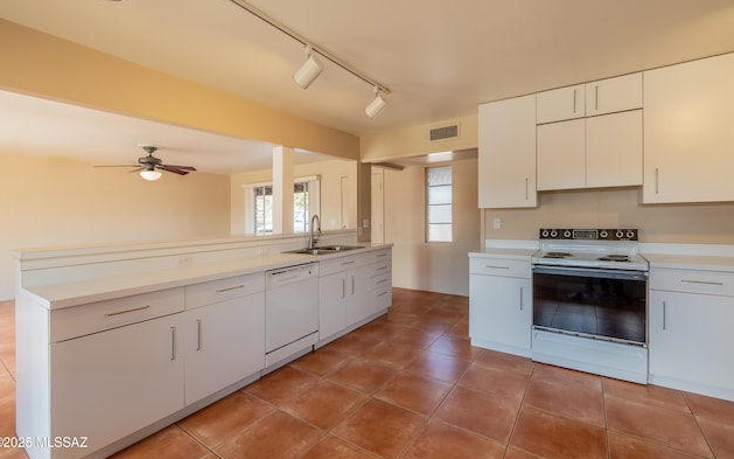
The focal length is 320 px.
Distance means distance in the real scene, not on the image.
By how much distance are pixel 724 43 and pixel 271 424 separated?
3.85 m

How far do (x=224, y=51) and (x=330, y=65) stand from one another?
738 mm

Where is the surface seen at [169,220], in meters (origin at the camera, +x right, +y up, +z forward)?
(-4.17, 0.20, 6.75)

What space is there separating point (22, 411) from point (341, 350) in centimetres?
209

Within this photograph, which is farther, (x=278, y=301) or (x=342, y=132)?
(x=342, y=132)

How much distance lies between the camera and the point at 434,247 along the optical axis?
5295 millimetres

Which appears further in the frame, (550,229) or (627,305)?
(550,229)

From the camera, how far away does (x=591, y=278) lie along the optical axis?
2513mm

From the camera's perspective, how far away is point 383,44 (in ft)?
7.04

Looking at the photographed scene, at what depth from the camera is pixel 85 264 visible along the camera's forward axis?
1.93 m

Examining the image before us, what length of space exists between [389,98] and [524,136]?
4.37 ft

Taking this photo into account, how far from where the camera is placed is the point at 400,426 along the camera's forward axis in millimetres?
1914

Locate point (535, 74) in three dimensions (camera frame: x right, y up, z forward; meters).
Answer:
(1.36, 1.25, 2.59)

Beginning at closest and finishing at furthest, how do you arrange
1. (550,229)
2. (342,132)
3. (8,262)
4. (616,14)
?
(616,14) → (550,229) → (342,132) → (8,262)

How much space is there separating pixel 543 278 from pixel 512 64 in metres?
1.73

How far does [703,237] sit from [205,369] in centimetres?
389

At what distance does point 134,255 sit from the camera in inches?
84.8

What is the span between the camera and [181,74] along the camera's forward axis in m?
2.51

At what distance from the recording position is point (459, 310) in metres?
4.31

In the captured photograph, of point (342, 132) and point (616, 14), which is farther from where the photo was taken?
point (342, 132)

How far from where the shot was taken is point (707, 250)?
2.58 metres

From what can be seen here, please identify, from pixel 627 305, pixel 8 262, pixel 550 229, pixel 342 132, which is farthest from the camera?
pixel 8 262

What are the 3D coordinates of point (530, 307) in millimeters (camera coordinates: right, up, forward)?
(1436, -687, 2822)
